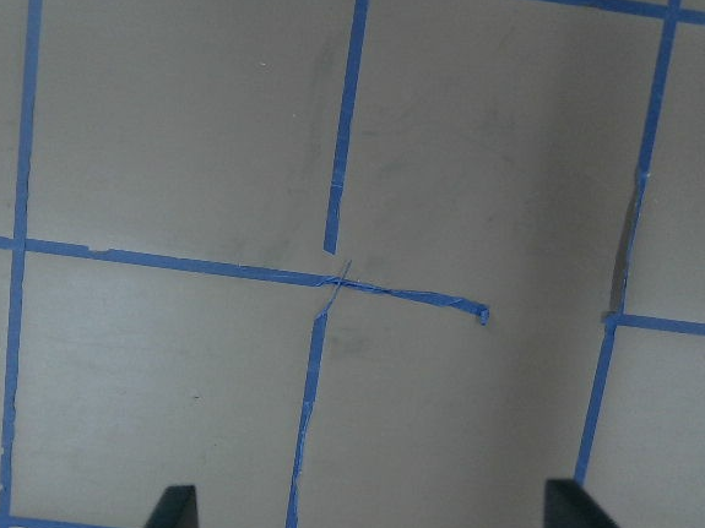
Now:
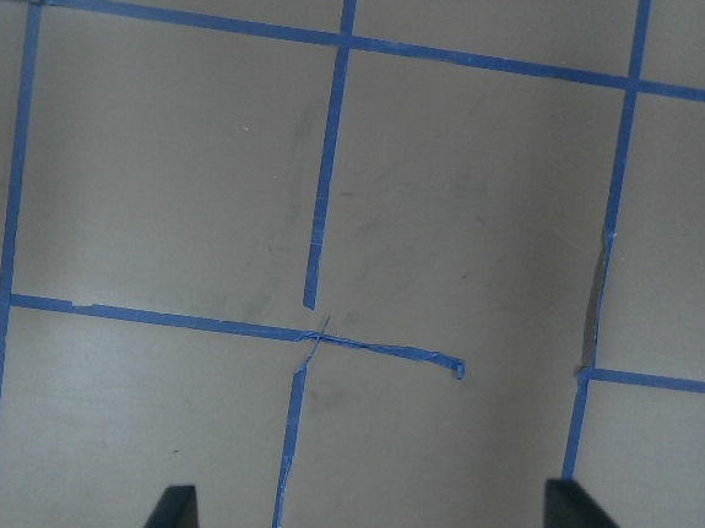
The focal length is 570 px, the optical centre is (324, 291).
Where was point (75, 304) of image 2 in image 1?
[91, 249]
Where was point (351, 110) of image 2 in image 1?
[373, 44]
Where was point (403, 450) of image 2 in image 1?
[425, 396]
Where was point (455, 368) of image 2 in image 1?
[479, 313]
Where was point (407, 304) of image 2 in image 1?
[431, 248]
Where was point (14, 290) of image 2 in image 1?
[29, 235]
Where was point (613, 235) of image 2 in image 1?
[647, 175]
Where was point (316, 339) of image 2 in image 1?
[337, 285]
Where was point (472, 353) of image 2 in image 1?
[497, 298]
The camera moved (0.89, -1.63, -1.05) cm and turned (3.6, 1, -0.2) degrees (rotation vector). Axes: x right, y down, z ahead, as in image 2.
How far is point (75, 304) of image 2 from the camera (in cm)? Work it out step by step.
Match in image 1: (91, 249)
Lens distortion: small
Without the rotation = (91, 249) rotated by (-3.6, -1, 0.2) degrees = (80, 284)
Shift in y = 284 - 304 = -20 px
Pixels from centre = 284 - 291 = -7 px
Depth = (focal length × move down - pixels from centre × move ahead) / shift = (570 × (-1.63) - (-7) × (-1.05)) / (-20) = (-929.1 - 7.35) / (-20) = -936.45 / (-20) = 46.8 cm
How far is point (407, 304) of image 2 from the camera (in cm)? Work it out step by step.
Match in image 1: (431, 248)
Lens distortion: small
Without the rotation = (431, 248) rotated by (-3.6, -1, 0.2) degrees = (421, 284)
Shift in y = 284 - 304 = -20 px
Pixels from centre = 284 - 291 = -7 px
Depth = (focal length × move down - pixels from centre × move ahead) / shift = (570 × (-1.63) - (-7) × (-1.05)) / (-20) = (-929.1 - 7.35) / (-20) = -936.45 / (-20) = 46.8 cm
